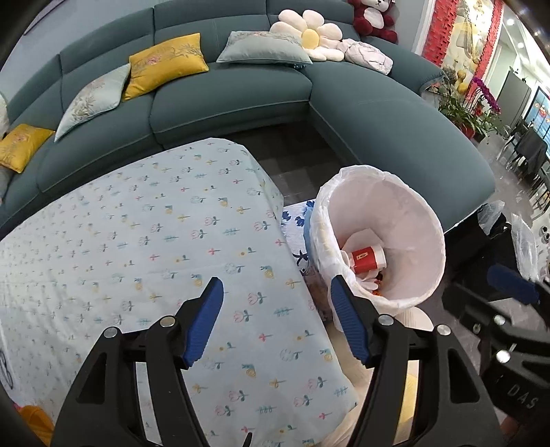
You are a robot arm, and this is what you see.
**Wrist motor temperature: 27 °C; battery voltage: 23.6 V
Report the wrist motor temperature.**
27 °C

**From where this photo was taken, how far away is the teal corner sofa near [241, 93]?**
About 72.2 cm

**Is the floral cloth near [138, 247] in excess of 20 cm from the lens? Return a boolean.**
True

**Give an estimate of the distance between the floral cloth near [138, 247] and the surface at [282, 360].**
About 27.4 cm

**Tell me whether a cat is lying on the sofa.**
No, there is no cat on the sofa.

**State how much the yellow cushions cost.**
I can't tell from the photo.

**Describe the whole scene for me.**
A dark teal corner sofa with cushions and soft toys runs behind a table covered in a patterned cloth. Beside the table is a bin with a whitish liner and some rubbish inside, and black gripper fingers reach in from the bottom of the view. A plant and red decorations can be seen at the upper right.

